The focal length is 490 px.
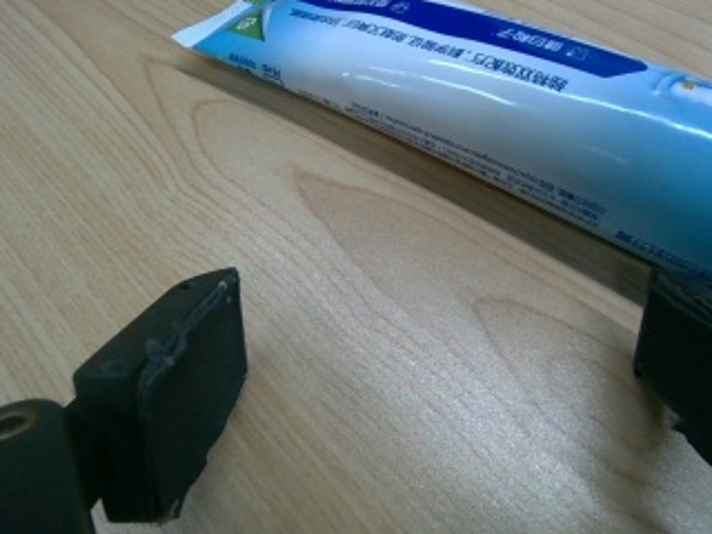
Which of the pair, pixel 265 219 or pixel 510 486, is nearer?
pixel 510 486

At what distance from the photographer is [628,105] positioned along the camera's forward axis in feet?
0.300

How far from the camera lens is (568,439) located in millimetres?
92

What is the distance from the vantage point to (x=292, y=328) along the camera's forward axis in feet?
0.359

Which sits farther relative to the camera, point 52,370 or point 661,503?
point 52,370

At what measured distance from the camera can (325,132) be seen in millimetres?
138

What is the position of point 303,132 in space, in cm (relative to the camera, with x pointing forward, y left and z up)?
(13.8, 1.4, 3.8)

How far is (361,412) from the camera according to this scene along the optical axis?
3.90 inches

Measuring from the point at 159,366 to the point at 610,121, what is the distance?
3.59 inches

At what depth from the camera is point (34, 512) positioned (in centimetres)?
5.0

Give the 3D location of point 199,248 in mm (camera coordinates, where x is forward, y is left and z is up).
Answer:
(122, 38, 5)

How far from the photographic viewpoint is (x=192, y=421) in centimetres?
7.3

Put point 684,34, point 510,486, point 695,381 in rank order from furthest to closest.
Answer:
point 684,34, point 510,486, point 695,381

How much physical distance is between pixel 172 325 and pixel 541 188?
0.259ft

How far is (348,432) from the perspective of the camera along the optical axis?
97mm

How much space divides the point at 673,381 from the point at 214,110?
134 mm

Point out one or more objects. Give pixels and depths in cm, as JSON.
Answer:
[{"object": "tube", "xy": [548, 110], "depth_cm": 9.7}]

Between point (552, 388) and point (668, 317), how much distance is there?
3.1cm
